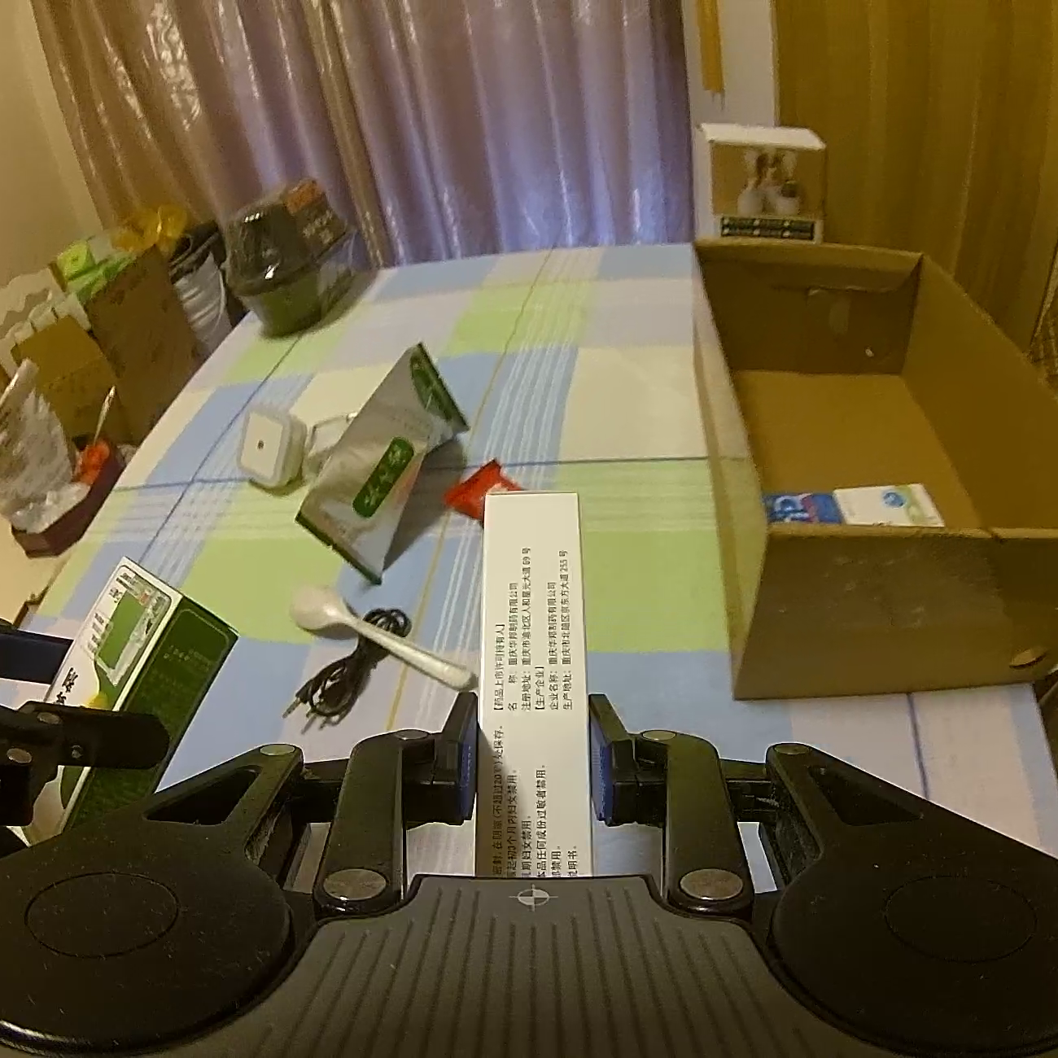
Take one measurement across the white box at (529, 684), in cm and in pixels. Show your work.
Physical size ≈ 2.3 cm
Endpoints: (480, 684), (584, 684)
Size in the image = 584 − 480 = 104 px
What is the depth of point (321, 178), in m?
1.336
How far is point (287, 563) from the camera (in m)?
0.440
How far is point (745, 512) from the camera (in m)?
0.268
